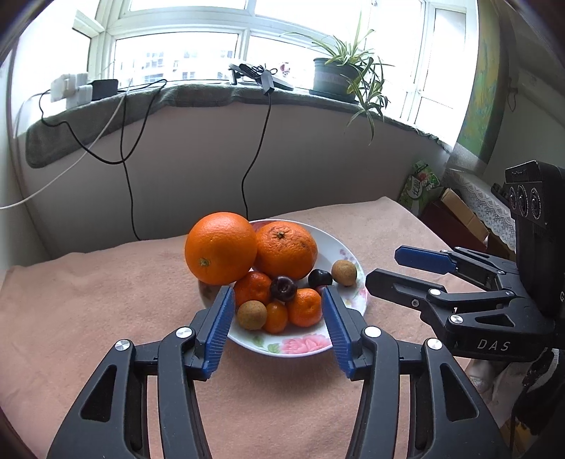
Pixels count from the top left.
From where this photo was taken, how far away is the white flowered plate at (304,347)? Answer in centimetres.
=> 16.1 cm.
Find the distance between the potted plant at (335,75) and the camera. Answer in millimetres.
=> 421 mm.
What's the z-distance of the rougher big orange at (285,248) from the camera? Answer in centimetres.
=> 20.9 cm.
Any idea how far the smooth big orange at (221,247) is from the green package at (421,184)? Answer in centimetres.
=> 83.6 cm.
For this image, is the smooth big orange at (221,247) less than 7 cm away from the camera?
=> No.
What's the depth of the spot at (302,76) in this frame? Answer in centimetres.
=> 101.5 cm.
